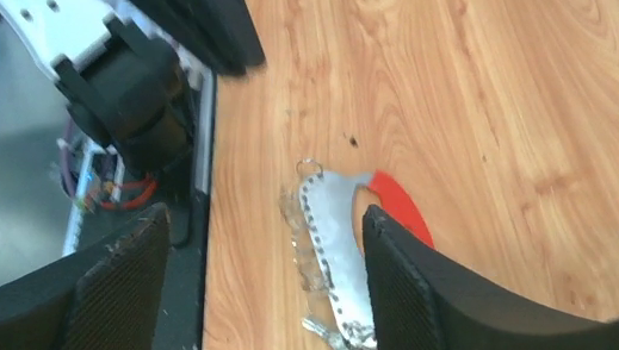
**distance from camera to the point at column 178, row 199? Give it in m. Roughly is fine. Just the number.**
0.45

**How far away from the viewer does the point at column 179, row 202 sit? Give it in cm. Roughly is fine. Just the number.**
45

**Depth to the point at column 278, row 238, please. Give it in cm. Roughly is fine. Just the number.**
43

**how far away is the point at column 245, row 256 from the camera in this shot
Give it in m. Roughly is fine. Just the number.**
0.42

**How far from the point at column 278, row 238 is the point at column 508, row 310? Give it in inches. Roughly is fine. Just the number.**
14

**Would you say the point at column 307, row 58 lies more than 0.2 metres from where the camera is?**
yes

